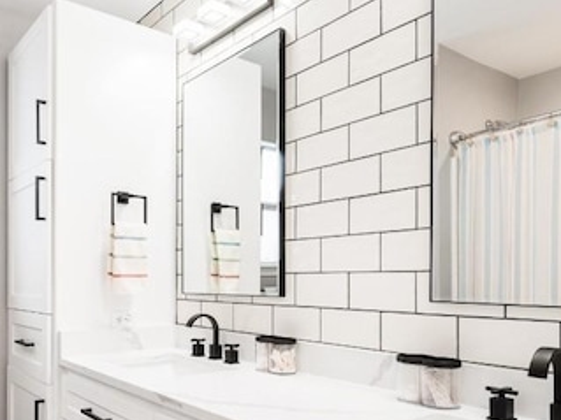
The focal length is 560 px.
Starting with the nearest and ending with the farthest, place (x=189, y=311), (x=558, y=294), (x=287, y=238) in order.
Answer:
(x=558, y=294)
(x=287, y=238)
(x=189, y=311)

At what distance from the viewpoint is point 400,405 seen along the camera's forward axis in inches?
58.6

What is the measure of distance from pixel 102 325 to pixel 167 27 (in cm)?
152

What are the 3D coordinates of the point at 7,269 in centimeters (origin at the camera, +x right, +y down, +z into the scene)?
(-139, 30, 268)

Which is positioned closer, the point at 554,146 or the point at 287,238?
the point at 554,146

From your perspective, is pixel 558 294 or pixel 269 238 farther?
pixel 269 238

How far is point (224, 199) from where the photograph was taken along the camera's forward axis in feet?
7.79

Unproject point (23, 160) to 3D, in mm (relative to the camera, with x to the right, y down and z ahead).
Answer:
(-1211, -234, 2526)

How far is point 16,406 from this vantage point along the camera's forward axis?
8.25 ft

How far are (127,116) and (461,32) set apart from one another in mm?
1492

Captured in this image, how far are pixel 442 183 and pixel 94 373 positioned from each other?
130 cm

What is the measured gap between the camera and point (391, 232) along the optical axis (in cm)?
173

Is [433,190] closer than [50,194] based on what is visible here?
Yes

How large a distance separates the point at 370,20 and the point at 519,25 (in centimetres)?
47

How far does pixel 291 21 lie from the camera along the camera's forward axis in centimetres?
214

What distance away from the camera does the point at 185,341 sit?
2.51 metres

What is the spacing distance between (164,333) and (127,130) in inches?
37.3

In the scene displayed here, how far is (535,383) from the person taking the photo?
1.39 metres

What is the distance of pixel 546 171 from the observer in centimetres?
141

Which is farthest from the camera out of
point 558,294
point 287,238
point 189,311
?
point 189,311

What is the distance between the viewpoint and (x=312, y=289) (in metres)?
1.96

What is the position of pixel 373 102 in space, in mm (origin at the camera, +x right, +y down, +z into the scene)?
(272, -322, 1804)

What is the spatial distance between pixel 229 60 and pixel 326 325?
118 cm
